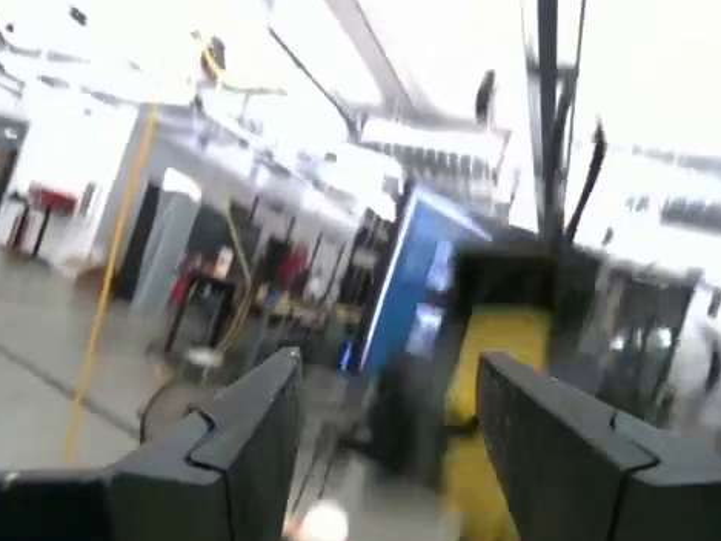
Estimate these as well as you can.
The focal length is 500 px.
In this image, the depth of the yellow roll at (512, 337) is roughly 20 cm.
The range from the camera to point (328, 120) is 492 cm.
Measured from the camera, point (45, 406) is 279 cm away.
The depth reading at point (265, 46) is 426 cm.
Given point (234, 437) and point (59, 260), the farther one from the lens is point (59, 260).
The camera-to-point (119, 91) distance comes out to 523 cm.
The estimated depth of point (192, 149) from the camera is 519 cm.
